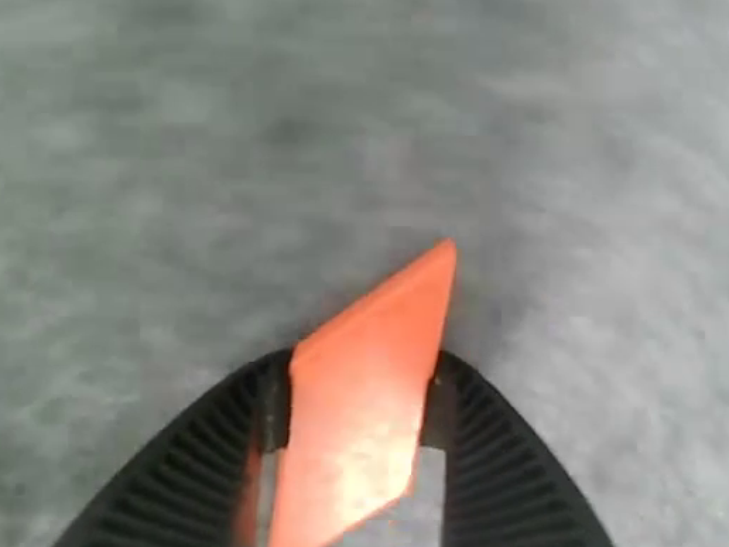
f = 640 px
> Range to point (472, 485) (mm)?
~96 mm
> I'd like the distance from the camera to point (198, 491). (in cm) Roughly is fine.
~9 cm
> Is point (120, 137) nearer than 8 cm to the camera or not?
no
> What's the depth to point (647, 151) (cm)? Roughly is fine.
~14 cm
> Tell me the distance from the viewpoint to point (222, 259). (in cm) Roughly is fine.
~15 cm
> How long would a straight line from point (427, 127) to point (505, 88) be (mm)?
~19 mm
